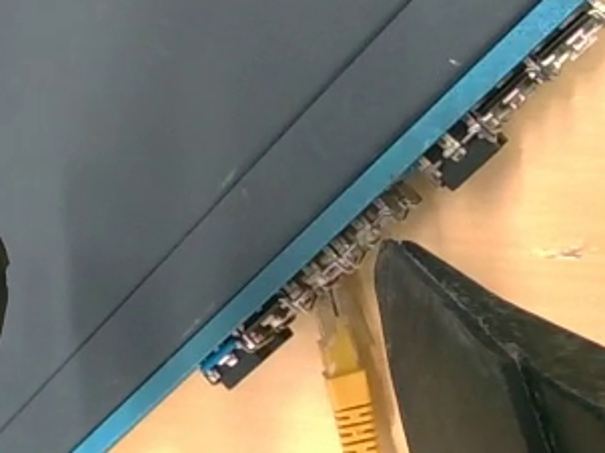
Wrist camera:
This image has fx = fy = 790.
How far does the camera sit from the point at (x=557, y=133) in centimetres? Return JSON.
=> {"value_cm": 17.2}
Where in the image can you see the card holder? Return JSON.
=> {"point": null}
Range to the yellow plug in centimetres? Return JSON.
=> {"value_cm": 18.5}
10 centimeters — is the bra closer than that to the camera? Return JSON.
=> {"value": null}
